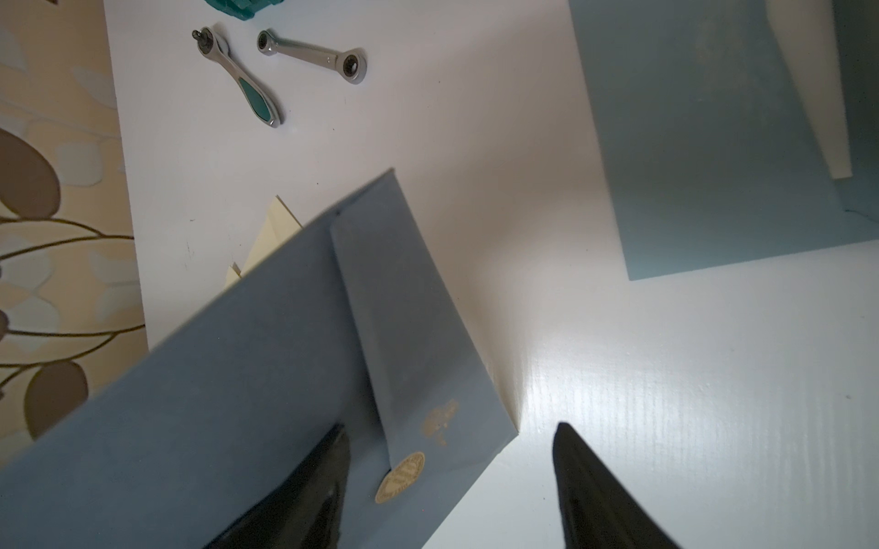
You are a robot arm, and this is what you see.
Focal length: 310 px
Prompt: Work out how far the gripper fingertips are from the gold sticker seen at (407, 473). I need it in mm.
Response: The gap is 47mm.

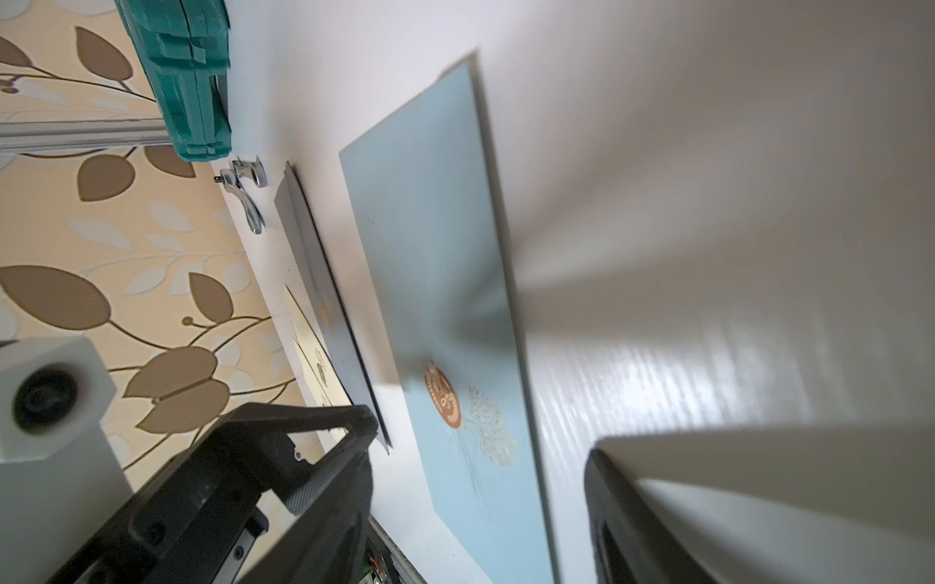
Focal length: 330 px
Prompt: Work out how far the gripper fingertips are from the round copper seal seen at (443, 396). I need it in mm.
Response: The gap is 63mm.

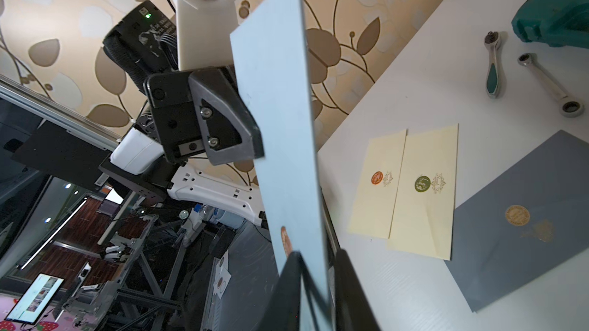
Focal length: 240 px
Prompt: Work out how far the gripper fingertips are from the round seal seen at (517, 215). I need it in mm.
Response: The gap is 324mm.

